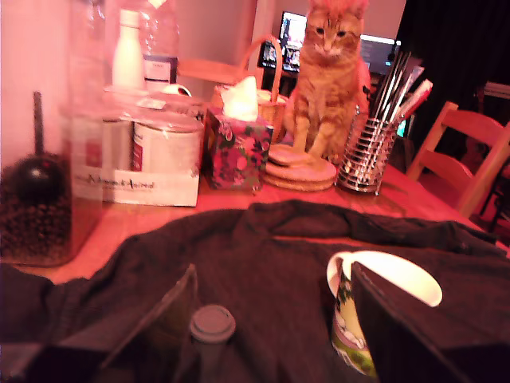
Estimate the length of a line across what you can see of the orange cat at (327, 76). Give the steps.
Physical size ≈ 13.6 cm
Opposite edges: (300, 70), (361, 84)
Size in pixels = √((361 - 300)² + (84 - 70)²) = 63 px
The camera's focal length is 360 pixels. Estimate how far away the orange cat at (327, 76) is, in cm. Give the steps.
Depth = focal length · physical size / size in pixels = 360 · 13.6 / 63 = 77.7 cm
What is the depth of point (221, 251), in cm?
44.0
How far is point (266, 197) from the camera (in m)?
0.63
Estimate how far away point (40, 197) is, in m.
0.35
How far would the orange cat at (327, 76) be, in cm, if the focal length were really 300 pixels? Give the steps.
Depth = focal length · physical size / size in pixels = 300 · 13.6 / 63 = 64.8 cm
